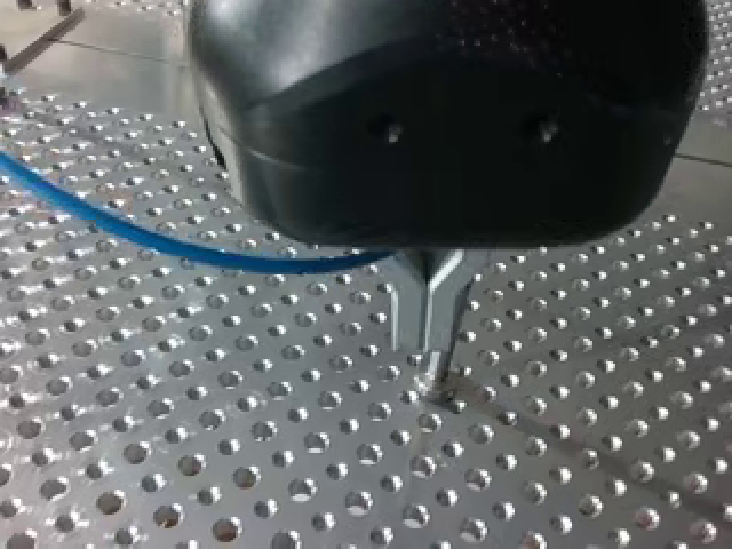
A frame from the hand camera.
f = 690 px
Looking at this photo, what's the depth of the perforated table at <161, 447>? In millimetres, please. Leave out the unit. 244
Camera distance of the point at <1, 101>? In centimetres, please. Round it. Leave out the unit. 41
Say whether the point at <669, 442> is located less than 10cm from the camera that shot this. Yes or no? no
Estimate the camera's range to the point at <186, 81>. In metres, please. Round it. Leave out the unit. 0.45
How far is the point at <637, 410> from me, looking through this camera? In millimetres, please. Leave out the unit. 274
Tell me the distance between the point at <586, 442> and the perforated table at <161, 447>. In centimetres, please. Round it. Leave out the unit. 16
